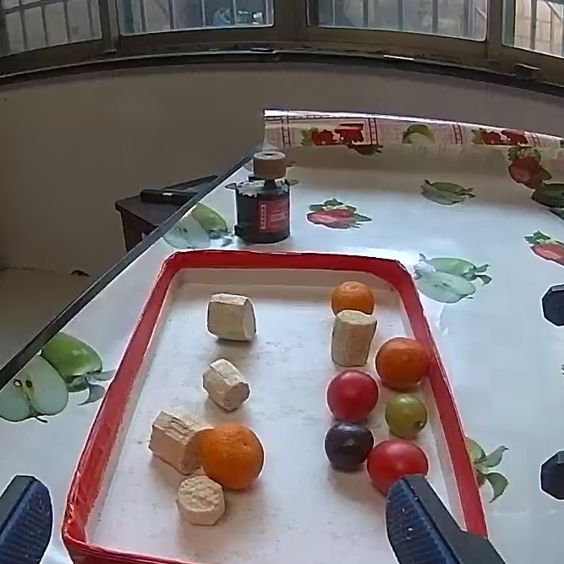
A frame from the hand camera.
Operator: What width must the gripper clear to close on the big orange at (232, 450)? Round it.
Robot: About 3 centimetres.
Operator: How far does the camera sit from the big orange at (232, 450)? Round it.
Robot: About 26 centimetres.
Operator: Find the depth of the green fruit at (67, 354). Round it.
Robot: About 37 centimetres.
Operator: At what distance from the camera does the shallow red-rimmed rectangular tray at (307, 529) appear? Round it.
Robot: About 26 centimetres.
